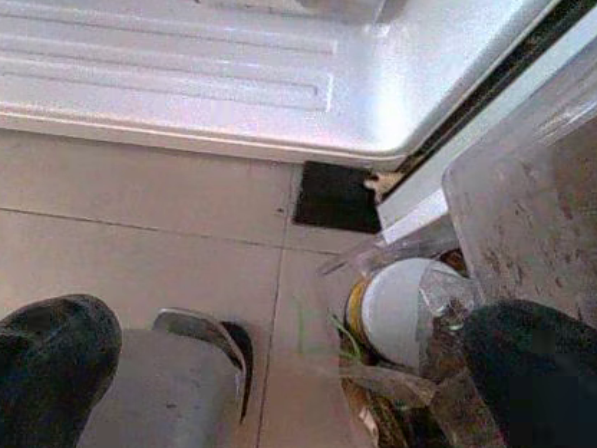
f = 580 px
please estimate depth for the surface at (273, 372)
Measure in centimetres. 60.7 cm
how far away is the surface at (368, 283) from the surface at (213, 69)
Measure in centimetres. 23.2 cm
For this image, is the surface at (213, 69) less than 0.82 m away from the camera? yes
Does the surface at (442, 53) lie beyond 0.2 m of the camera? yes
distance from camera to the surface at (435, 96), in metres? 0.428 m
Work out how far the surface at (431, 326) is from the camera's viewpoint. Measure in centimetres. 39.6 cm
